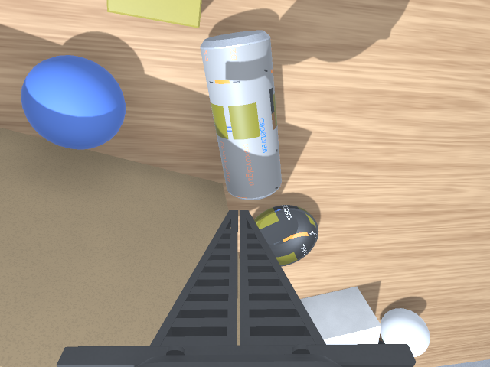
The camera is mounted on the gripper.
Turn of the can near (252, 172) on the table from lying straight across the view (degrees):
82
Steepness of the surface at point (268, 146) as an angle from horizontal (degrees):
30
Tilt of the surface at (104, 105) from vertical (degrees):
40
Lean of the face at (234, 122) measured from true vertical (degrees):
64
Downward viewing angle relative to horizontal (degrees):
59
